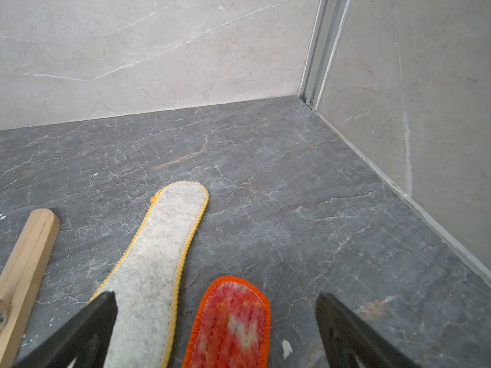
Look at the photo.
Align with the felt insole @ (155, 255): left or right?
Answer: Left
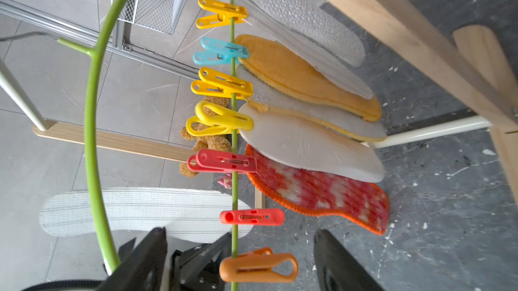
Align with the empty orange clip @ (259, 266): left or right?
Answer: Right
